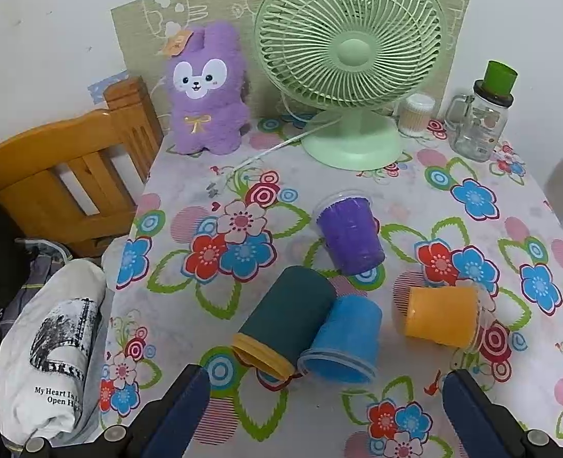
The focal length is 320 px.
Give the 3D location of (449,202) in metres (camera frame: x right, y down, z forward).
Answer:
(0.259, -0.049, 0.446)

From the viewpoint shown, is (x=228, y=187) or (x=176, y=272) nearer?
(x=176, y=272)

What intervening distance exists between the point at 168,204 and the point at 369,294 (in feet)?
1.092

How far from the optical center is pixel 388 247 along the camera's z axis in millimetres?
401

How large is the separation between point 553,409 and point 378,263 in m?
0.306

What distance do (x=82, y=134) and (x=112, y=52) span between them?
6.89 inches

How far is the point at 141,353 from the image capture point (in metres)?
0.337

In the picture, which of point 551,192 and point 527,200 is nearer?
point 527,200

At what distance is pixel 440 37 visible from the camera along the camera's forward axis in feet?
0.960

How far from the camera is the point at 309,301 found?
0.311m

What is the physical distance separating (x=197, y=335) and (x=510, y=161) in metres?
0.642

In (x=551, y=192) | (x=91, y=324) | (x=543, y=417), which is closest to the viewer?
(x=543, y=417)

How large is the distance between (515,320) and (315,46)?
41.3cm

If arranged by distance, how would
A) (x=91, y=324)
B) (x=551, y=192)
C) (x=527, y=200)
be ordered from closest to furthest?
(x=527, y=200), (x=91, y=324), (x=551, y=192)

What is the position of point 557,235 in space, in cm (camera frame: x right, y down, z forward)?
(46.7, -1.1, 39.4)

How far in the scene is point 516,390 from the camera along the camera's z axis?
0.853 ft

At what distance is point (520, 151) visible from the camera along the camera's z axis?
2.126ft

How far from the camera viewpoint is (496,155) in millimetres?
524

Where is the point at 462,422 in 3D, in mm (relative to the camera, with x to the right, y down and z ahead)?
(60, 64, 79)

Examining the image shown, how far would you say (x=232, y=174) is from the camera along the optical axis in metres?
0.512

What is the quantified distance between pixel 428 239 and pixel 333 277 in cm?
14.8

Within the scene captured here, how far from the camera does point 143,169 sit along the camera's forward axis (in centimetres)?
63.0

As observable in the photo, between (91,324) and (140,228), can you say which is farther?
(91,324)
